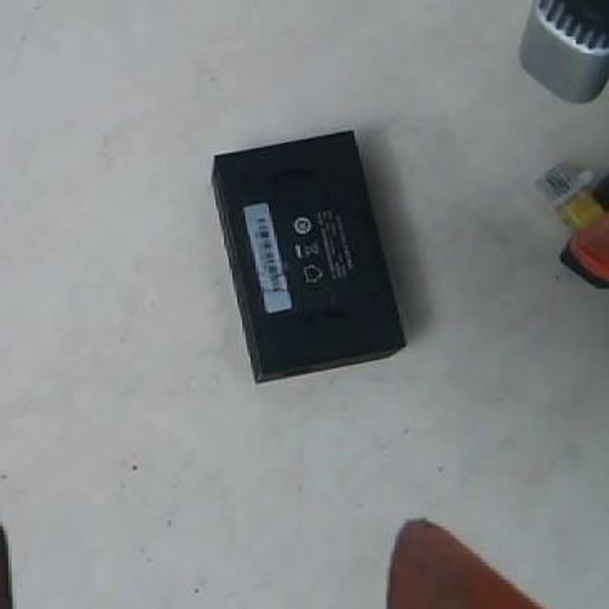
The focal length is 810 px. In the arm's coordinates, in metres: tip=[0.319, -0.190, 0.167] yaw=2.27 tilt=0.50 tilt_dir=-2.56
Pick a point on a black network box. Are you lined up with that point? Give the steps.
Black network box: at (314, 289)
Going straight down, the gripper lands at: (166, 516)
Offset right in the image ~ 0.051 m
Offset up in the image ~ 0.080 m
Image right, in the arm's axes = (cos(yaw), sin(yaw)) = (cos(2.27), sin(2.27)) = (-0.644, 0.765)
Image up, in the arm's axes = (-sin(yaw), cos(yaw)) = (-0.765, -0.644)
Move = offset right * image right + offset up * image up = 0.051 * (-0.644, 0.765) + 0.080 * (-0.765, -0.644) = (-0.094, -0.013) m
New position = tip + move = (0.319, -0.190) + (-0.094, -0.013) = (0.225, -0.203) m
Distance to move = sqrt((-0.094)**2 + (-0.013)**2) = 0.095 m
Lined up (within 0.02 m)? 0.095 >= 0.02, so no
